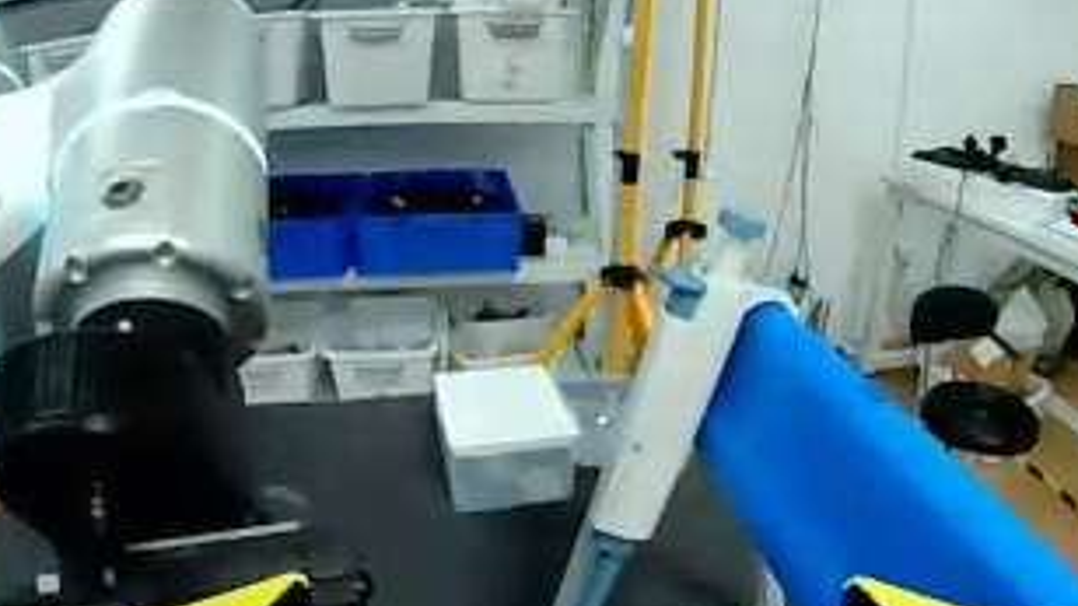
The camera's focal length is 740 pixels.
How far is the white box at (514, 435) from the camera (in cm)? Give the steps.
True size ≈ 10.5 cm
Endpoints: (443, 445), (575, 427)
Size in the image = √((575 − 443)² + (445 − 427)²) = 133 px
Depth = focal length × true size ÷ size in the image = 740 × 10.5 ÷ 133 = 58.4 cm
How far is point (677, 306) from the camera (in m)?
0.27
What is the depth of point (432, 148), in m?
2.29
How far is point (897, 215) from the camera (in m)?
2.49
